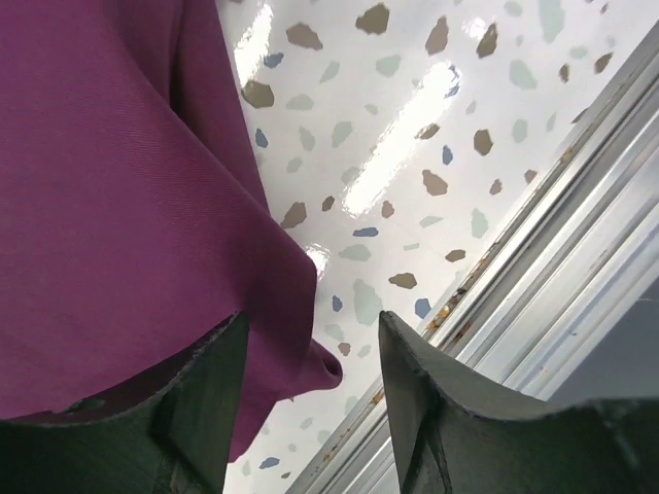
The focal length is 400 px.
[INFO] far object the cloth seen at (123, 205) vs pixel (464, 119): pixel (464, 119)
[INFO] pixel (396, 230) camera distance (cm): 26.2
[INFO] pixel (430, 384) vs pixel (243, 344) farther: pixel (243, 344)
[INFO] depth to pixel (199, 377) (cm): 9.0
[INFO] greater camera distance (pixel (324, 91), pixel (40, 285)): pixel (324, 91)
